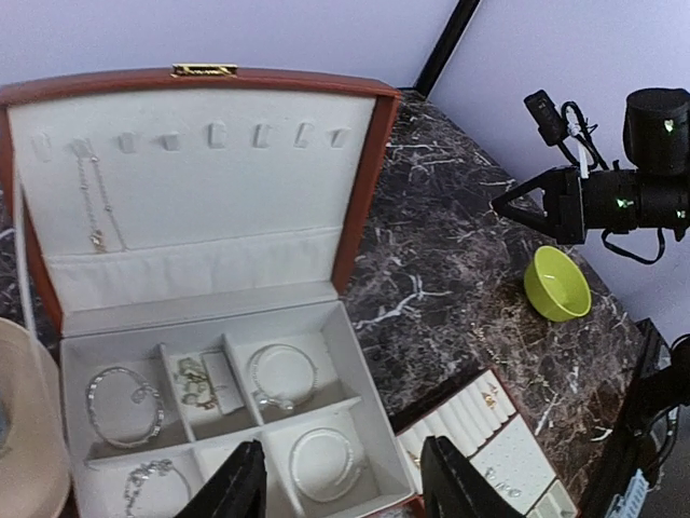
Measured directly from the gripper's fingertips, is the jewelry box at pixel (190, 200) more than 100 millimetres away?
Yes
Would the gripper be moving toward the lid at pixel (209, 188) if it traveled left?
Yes
